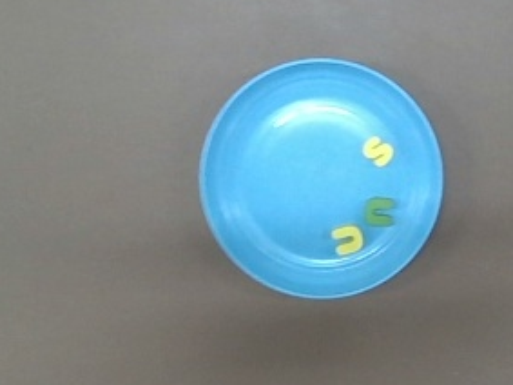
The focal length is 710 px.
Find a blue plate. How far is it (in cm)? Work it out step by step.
Location: (321, 169)
Edges: (200, 178), (441, 178)
Apparent size = 441 - 200 = 241 px
Physical size: about 19.7 cm
Depth = focal length * physical size / apparent size = 710 * 19.7 / 241 = 58.0 cm
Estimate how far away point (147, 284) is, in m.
0.62
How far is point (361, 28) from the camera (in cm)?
57.7
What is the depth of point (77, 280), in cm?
62.2
